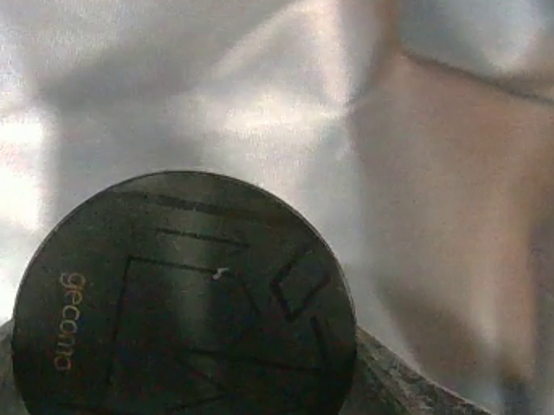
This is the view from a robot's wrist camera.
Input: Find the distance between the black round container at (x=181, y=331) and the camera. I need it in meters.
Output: ~0.12 m
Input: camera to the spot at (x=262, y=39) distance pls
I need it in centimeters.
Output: ~17 cm
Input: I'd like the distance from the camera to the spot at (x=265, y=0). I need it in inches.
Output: ~6 in
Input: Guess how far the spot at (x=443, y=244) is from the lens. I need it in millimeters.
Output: ~189 mm
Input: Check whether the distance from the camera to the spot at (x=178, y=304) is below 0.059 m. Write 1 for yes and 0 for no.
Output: 0
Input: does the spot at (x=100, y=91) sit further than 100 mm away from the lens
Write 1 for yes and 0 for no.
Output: 1
